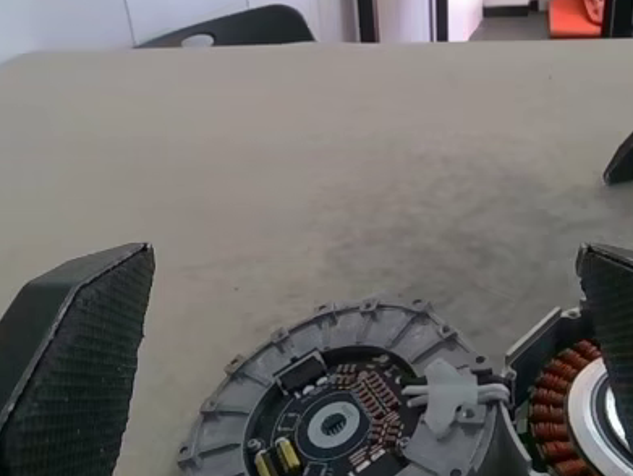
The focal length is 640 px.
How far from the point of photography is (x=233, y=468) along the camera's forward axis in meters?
0.16

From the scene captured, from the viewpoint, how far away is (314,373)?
0.593 ft

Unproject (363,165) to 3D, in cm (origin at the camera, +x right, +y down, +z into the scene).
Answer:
(2.6, -4.0, 35.3)

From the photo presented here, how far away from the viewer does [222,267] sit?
280mm

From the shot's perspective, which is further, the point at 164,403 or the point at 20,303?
the point at 164,403

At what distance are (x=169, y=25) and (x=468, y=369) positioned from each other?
1117 mm

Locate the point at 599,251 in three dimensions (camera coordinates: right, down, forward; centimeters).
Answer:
(4.4, 0.2, 10.0)

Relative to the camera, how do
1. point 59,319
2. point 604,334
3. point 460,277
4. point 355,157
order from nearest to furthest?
point 59,319, point 604,334, point 460,277, point 355,157

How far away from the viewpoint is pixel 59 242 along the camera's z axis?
32.4cm

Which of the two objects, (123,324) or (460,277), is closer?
(123,324)

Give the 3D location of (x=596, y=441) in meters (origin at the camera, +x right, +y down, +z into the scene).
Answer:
(0.063, 0.046, 0.146)

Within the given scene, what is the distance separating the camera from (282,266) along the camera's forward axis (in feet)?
0.90

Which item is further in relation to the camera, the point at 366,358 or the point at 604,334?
the point at 366,358

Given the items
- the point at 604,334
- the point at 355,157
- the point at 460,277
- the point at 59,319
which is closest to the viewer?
the point at 59,319

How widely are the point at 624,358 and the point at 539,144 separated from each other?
27.1 cm

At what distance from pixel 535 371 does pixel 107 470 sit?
12.2 cm

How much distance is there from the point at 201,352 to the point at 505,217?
14.6 centimetres

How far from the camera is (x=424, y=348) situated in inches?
6.70

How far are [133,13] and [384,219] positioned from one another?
2.992 ft

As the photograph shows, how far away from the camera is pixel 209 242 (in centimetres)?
30.3

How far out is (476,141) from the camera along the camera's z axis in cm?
36.1

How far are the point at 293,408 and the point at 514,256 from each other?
125 mm

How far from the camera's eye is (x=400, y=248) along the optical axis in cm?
27.5
